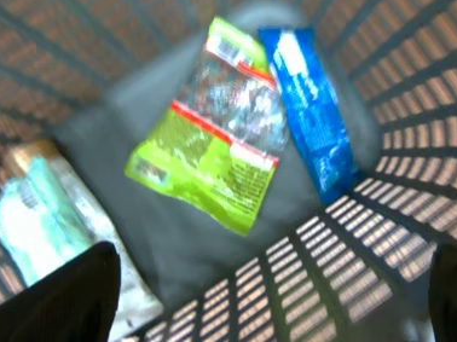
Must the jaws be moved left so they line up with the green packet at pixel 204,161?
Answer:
Yep
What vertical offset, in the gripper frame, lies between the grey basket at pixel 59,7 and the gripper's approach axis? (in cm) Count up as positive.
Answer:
2.6
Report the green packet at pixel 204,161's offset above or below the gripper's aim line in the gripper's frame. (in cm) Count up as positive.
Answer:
-13.8
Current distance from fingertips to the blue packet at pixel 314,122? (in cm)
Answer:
32.8
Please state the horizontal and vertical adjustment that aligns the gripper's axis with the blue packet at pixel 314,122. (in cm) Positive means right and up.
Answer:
4.8, -10.9
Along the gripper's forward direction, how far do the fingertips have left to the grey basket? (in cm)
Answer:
21.4
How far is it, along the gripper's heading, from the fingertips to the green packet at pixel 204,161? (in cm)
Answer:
27.6
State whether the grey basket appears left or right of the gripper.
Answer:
left
